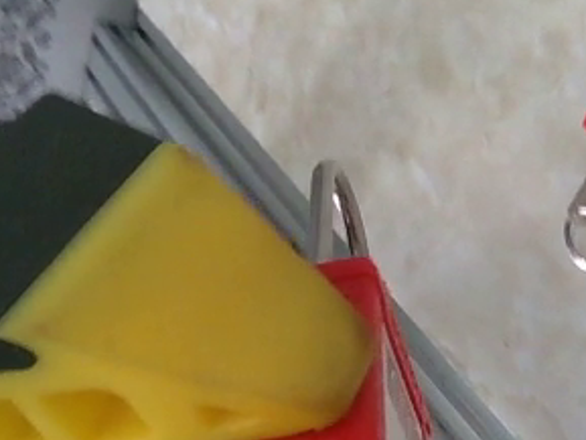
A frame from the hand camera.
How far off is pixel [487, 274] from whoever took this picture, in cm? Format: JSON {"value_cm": 32.9}
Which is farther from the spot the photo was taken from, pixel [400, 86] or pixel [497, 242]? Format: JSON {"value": "pixel [400, 86]"}
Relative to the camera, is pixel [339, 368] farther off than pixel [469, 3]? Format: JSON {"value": false}
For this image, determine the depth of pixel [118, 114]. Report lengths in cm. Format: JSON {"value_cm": 66.9}
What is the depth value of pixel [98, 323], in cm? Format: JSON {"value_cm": 8.6}
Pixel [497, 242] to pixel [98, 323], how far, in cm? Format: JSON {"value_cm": 26.1}
